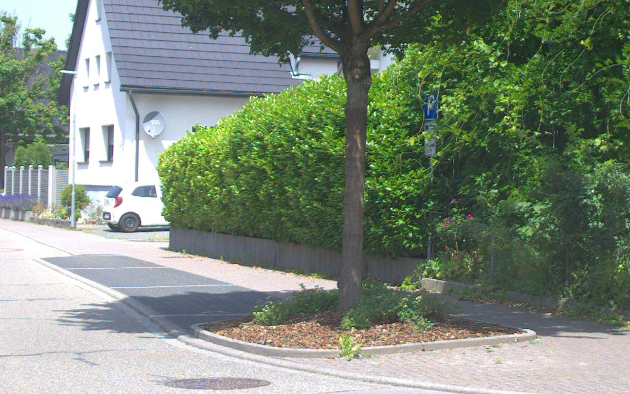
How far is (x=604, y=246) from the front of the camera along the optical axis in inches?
753

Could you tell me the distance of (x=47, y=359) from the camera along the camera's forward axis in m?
14.0

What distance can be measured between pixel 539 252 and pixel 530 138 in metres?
1.86

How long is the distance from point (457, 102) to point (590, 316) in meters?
5.53

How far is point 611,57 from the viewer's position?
2115cm

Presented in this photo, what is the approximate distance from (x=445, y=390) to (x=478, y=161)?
11.1m

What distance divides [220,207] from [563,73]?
45.1 feet

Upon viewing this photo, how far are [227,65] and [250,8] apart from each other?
122 feet

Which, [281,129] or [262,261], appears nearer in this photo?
[281,129]

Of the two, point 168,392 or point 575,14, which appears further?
point 575,14

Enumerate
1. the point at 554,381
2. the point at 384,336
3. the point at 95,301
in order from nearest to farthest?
1. the point at 554,381
2. the point at 384,336
3. the point at 95,301

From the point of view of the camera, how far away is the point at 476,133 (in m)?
22.1

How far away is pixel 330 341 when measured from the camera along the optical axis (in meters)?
14.5

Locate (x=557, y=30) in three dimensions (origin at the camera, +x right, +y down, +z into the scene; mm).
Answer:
(3105, -2113, 21044)

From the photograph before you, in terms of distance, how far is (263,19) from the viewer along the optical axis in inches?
690

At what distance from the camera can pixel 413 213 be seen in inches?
920

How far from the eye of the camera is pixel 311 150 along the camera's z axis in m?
26.4

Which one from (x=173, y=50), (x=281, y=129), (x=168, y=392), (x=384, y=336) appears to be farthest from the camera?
(x=173, y=50)

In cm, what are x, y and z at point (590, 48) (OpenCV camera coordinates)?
(361, -194, 2154)

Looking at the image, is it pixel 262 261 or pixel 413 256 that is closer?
pixel 413 256

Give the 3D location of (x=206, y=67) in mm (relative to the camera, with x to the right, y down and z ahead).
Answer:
(-3454, -4125, 52723)

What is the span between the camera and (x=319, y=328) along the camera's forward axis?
15396mm

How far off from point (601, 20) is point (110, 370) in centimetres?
1004
